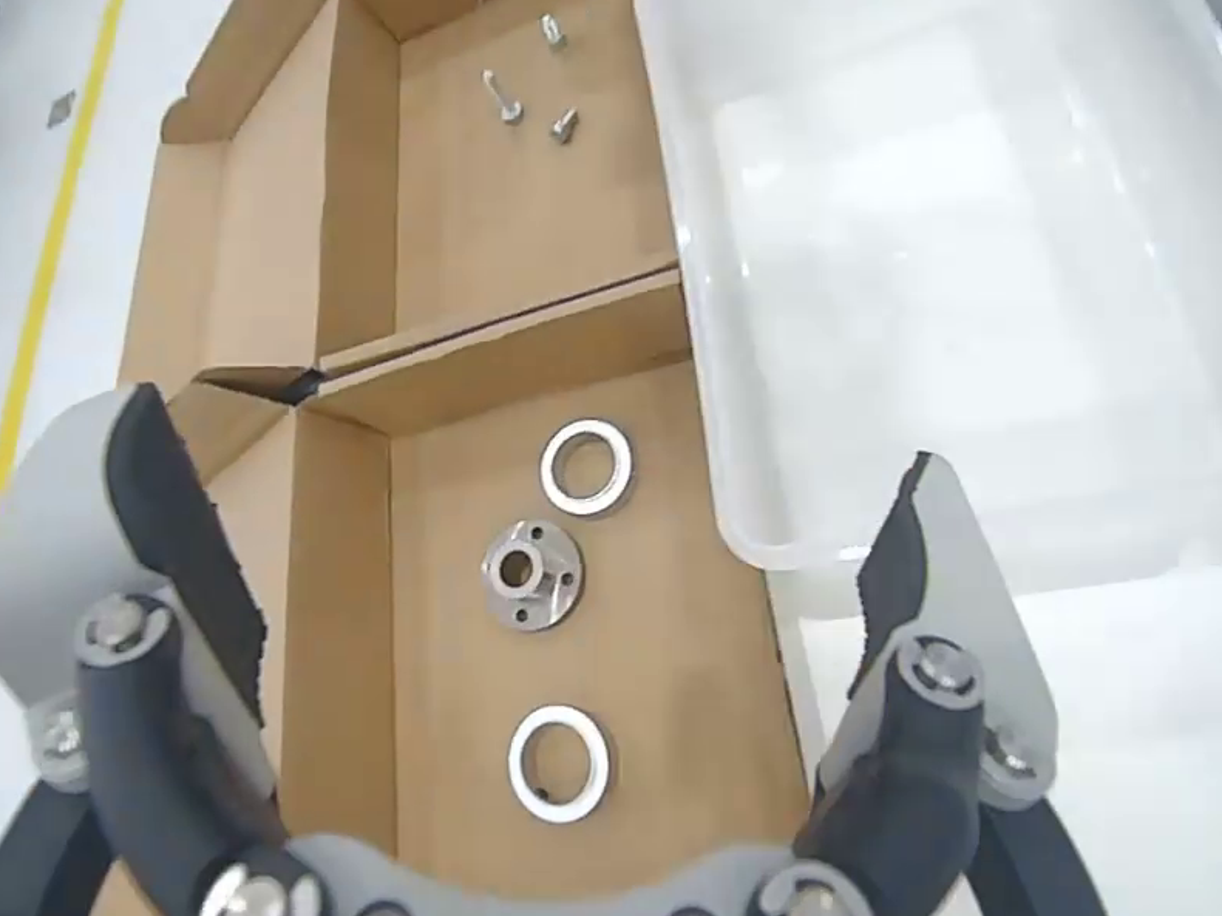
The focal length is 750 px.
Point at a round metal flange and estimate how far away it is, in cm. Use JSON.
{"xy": [530, 566], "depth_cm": 38.4}
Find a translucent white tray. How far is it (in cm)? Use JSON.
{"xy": [983, 209], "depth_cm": 34.5}
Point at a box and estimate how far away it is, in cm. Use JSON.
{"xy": [345, 203], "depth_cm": 46.9}
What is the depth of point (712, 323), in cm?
28.7
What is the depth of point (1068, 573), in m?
0.285
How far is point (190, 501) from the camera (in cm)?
10.6
